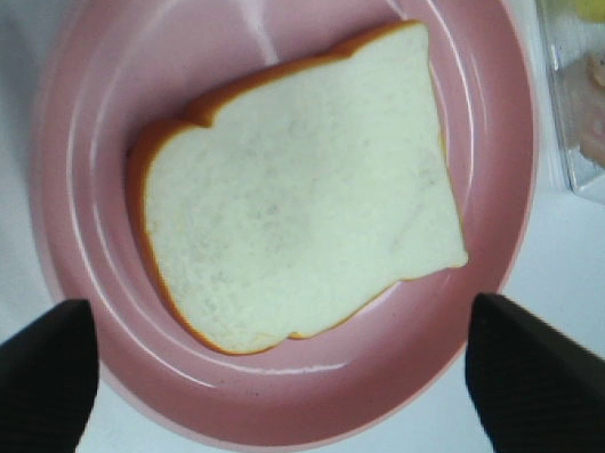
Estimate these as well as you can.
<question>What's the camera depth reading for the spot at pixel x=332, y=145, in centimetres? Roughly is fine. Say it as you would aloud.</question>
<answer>twenty-one centimetres</answer>
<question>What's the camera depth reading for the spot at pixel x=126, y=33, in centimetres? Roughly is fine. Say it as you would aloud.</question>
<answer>eighteen centimetres</answer>
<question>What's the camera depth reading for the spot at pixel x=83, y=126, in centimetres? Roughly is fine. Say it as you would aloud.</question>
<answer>eighteen centimetres</answer>
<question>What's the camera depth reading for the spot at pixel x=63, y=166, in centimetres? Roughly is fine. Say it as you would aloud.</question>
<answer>eighteen centimetres</answer>
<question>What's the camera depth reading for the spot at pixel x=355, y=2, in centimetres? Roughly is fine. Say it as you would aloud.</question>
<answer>twenty-two centimetres</answer>
